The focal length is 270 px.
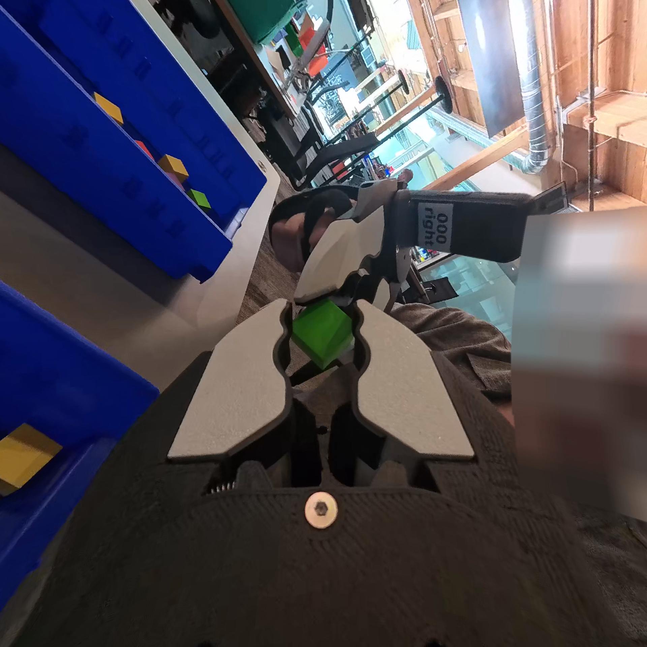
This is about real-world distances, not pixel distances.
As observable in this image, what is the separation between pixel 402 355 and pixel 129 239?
0.32 m

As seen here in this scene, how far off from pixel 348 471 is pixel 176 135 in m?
0.51

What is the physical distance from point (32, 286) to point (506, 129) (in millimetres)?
5545

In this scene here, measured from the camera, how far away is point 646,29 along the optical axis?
7.961ft

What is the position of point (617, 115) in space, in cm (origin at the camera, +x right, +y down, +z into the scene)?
(300.3, -212.3, 277.0)

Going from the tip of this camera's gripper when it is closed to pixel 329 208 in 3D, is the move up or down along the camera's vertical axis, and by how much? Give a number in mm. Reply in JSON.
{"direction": "up", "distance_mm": 74}

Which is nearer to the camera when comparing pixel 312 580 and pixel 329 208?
pixel 312 580

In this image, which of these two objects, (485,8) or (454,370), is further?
(485,8)

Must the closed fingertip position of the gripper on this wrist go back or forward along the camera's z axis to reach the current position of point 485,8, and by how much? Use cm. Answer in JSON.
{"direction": "forward", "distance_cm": 279.3}

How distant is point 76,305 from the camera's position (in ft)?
0.75

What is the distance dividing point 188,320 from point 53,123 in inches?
7.59

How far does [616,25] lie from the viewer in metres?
2.63

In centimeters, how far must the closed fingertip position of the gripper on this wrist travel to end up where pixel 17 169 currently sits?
30.3

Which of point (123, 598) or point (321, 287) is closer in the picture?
point (123, 598)

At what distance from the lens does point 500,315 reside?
4122 mm

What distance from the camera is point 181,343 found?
29.5cm

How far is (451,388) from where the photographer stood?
7.9 centimetres

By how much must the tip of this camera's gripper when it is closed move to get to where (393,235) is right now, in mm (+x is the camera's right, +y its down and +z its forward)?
(51, -54, 53)

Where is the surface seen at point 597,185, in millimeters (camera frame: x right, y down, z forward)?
(3752, -1893, 3715)

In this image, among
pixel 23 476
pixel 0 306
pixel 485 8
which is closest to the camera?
pixel 0 306

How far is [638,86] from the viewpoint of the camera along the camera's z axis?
8.951 feet

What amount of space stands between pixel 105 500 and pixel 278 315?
0.241 feet

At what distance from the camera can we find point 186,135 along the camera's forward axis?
38.1cm

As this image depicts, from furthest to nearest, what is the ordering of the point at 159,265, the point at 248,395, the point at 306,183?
the point at 306,183, the point at 159,265, the point at 248,395

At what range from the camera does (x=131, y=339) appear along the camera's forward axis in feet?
0.83

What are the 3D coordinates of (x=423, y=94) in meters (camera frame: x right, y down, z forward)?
(1.765, -4.026, 4.780)

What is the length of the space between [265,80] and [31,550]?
1.96 m
